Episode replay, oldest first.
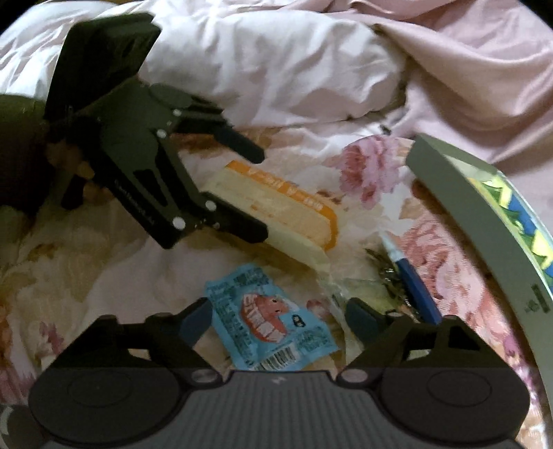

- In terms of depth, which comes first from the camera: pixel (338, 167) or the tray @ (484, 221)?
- The tray @ (484, 221).
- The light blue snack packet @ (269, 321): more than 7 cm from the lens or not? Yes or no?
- Yes.
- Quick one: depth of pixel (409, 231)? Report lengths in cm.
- Around 23.7 cm.
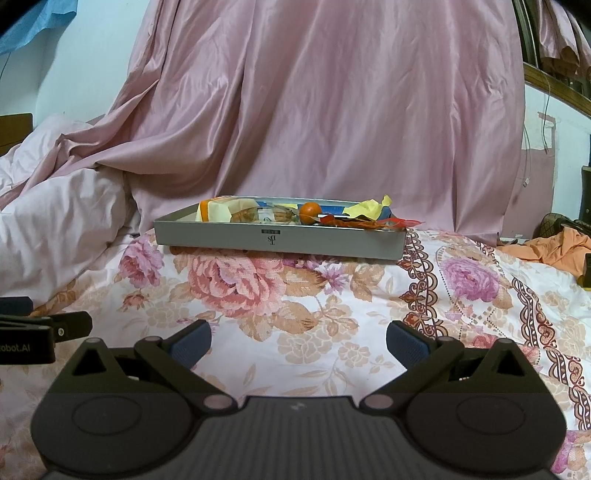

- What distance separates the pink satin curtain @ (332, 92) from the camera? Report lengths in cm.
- Around 55.8 cm.
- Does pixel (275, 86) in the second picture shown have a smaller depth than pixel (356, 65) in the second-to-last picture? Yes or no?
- No.
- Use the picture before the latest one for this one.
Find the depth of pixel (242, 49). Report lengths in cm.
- Around 23.0 cm.
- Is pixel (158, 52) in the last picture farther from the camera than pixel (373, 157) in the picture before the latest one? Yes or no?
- Yes.
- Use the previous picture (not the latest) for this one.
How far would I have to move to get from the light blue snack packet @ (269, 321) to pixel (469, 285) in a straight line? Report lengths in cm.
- Around 17.4 cm.
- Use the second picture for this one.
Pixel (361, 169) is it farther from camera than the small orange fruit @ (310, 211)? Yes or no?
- Yes.
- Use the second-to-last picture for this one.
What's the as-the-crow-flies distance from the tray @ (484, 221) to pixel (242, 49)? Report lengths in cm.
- Around 29.4 cm.
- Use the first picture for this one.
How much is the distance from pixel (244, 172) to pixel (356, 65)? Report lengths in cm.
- Around 23.6 cm.
